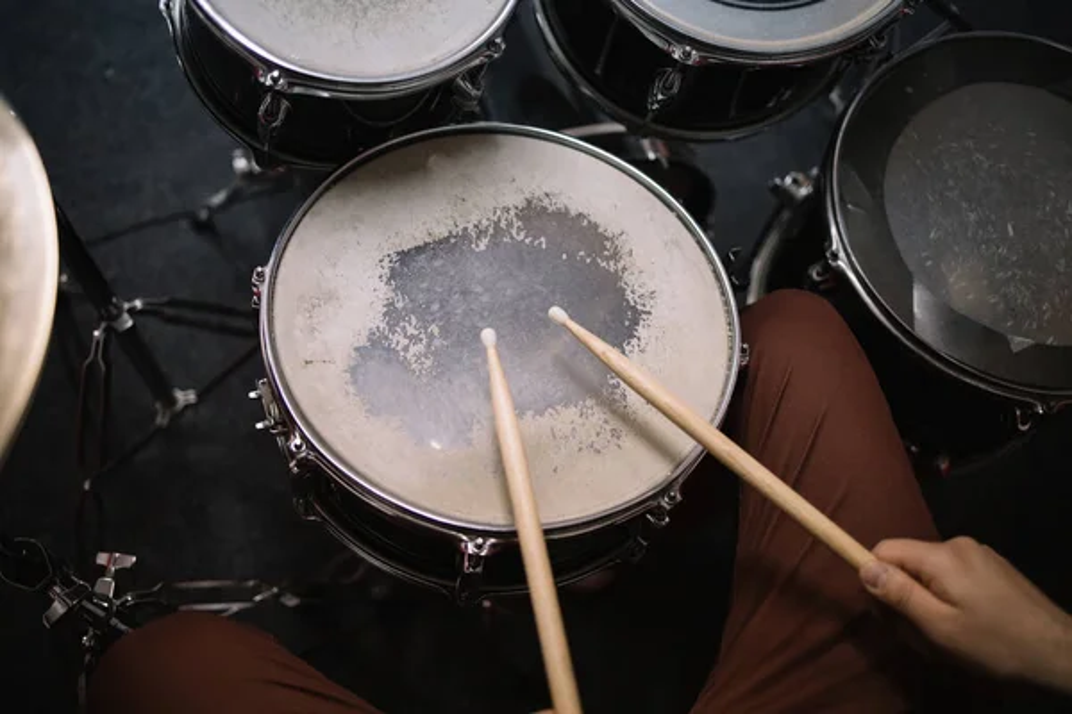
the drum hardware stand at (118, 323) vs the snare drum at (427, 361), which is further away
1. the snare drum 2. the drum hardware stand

2. the drum hardware stand

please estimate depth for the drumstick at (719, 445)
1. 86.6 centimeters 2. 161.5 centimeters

1. 86.6 centimeters

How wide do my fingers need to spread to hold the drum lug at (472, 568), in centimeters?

1.6 centimeters

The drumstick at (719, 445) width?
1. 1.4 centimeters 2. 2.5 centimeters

1. 1.4 centimeters

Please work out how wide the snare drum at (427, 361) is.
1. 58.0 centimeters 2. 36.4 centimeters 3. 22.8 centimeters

2. 36.4 centimeters

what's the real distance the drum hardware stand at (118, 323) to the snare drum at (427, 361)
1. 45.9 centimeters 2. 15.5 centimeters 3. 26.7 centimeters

1. 45.9 centimeters

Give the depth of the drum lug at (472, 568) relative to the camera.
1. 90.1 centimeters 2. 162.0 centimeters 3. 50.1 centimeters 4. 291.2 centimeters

1. 90.1 centimeters

